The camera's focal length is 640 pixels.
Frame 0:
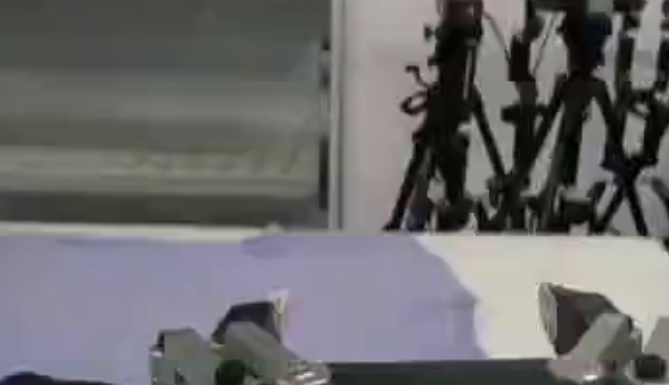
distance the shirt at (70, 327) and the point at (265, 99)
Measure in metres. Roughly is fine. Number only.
1.0

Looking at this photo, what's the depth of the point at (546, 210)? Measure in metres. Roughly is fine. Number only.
1.3

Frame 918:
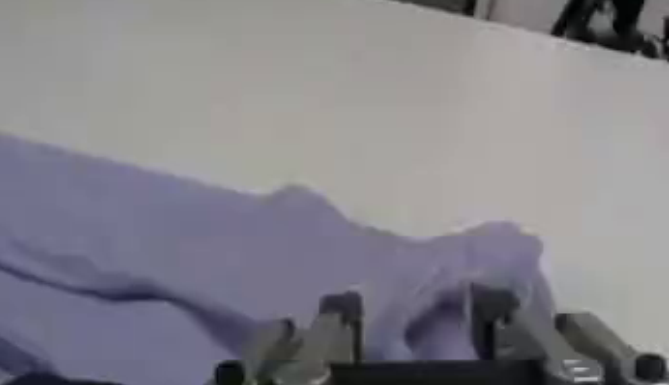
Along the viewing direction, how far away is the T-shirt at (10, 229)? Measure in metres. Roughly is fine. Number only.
0.3

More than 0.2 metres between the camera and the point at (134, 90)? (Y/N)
Y

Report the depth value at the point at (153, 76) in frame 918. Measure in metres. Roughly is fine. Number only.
0.5

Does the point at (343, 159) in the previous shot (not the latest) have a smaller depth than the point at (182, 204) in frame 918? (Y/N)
N

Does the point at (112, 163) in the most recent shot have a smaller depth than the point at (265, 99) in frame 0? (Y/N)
Y

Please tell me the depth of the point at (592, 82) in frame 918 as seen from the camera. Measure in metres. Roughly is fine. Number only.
0.5

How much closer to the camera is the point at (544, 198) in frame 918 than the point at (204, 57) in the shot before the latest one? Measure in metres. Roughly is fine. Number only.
1.1

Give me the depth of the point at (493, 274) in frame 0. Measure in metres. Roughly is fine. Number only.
0.7

